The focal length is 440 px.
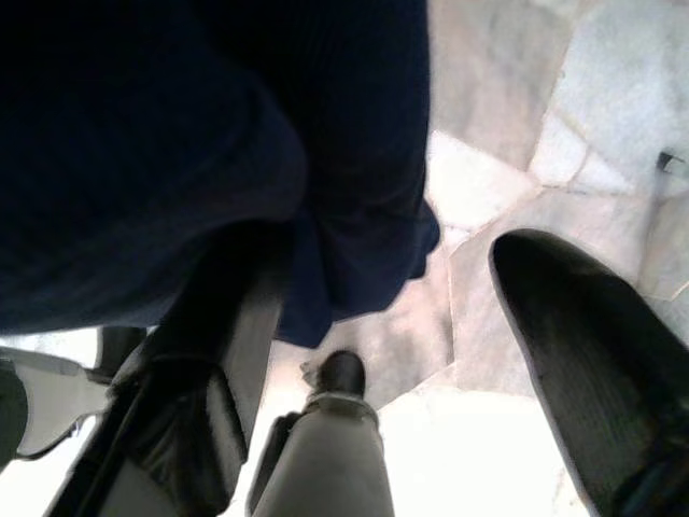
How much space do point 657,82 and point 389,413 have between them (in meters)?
0.650

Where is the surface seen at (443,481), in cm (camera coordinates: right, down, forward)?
(14.3, 33.6, 63.6)

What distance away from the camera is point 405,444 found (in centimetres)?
63.9

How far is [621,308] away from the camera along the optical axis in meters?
0.064

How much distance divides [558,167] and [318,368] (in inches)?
18.58

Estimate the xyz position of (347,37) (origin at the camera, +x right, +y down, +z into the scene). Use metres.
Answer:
(0.000, -0.031, 0.062)

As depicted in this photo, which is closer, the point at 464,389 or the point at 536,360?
the point at 536,360

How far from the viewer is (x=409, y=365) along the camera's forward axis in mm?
645

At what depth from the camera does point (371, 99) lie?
0.227 feet

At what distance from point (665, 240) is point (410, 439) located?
48.7 cm

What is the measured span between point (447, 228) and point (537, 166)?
169 mm

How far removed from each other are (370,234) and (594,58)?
28.93 inches

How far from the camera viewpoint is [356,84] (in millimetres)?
67

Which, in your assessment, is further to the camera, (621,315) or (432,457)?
(432,457)

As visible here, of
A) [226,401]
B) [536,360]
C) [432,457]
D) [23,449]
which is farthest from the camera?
[432,457]

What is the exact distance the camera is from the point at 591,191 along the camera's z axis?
0.660 m

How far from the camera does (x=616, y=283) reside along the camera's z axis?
6.9cm

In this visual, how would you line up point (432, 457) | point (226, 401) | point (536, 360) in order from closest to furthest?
point (226, 401) → point (536, 360) → point (432, 457)

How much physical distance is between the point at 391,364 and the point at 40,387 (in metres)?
0.428

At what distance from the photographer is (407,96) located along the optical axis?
7.1 cm

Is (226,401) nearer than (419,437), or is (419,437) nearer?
(226,401)

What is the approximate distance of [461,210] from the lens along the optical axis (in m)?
0.655

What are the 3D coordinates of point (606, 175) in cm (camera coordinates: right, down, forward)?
(39.8, -11.8, 66.1)
